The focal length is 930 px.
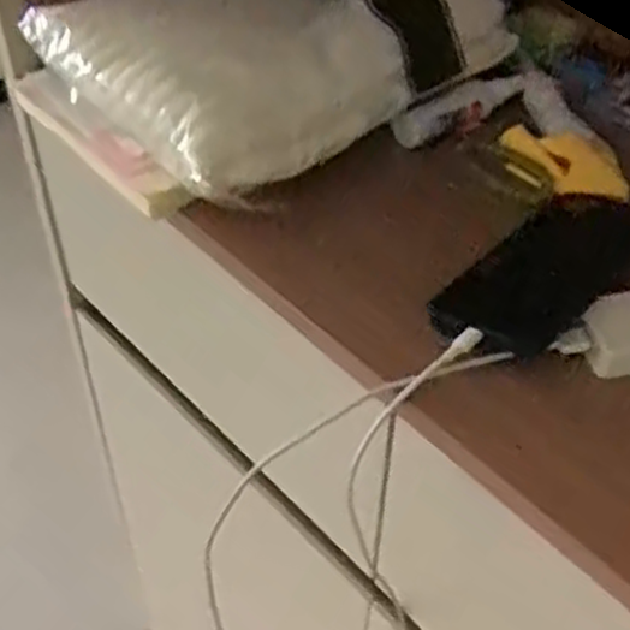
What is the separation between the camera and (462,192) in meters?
0.716

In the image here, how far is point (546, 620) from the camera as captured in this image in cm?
62.9

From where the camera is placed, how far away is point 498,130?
70.6cm

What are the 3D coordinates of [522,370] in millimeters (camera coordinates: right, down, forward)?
(119, 32, 530)

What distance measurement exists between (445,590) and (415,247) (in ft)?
0.848

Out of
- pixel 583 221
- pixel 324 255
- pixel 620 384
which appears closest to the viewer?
pixel 620 384

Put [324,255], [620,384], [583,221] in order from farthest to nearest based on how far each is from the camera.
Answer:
1. [324,255]
2. [583,221]
3. [620,384]

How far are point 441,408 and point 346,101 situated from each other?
225 millimetres

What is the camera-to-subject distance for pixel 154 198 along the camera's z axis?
64.1 cm

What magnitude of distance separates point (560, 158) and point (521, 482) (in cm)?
25.5

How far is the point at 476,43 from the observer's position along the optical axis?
67.5 centimetres

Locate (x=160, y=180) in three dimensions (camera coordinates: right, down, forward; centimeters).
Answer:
(-10.4, -9.0, 63.4)

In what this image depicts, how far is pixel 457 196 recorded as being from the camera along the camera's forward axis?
0.716 meters

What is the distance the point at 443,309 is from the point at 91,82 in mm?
293

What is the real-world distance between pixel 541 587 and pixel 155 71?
1.416 ft

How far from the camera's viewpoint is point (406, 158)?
69.6 centimetres

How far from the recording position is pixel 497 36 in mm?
687

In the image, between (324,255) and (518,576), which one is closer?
(518,576)

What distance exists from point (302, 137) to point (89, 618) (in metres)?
1.033

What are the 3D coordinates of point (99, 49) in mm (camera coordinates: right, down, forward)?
(-145, -178, 636)

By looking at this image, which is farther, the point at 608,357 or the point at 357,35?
the point at 357,35

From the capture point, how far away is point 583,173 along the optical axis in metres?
0.643

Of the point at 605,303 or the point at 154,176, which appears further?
the point at 154,176
